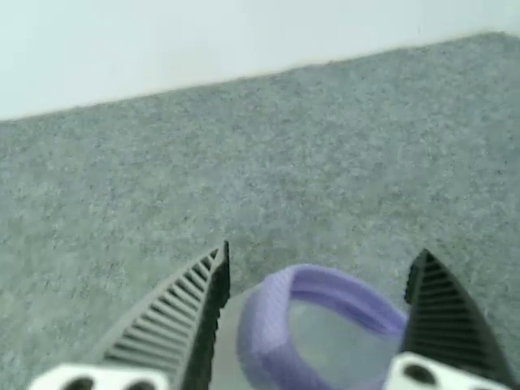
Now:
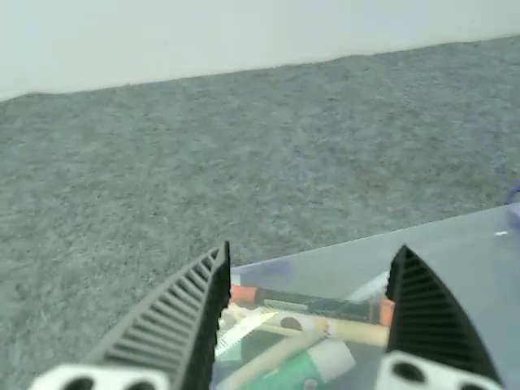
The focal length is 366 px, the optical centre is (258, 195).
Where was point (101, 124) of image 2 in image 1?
[51, 159]
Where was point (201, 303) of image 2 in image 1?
on the gripper
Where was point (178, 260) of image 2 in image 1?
hidden
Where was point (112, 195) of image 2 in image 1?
[69, 244]
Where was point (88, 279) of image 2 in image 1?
[52, 339]
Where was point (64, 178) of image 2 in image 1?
[19, 227]
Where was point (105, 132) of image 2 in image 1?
[56, 169]
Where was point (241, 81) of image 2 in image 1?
[195, 100]
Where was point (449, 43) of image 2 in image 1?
[401, 47]
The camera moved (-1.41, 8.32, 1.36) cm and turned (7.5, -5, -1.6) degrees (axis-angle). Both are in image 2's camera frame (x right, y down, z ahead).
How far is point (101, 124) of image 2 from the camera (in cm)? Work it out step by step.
In image 1: (51, 159)
Lens distortion: small
Corrected for the turn = (51, 159) rotated by (-7.5, 5, 1.6) degrees = (93, 203)
Disparity in y = 203 - 124 = 79 px
Pixels from centre = 203 - 195 = 8 px
Depth = (focal length · move down - pixels from centre · move ahead) / disparity = (366 · 8.32 - 8 · 1.36) / 79 = (3045.12 - 10.88) / 79 = 3034.24 / 79 = 38.4 cm
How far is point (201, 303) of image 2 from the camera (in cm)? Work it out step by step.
In image 1: it moves with the camera, so can't triangulate
Estimated depth ≈ 9.8 cm
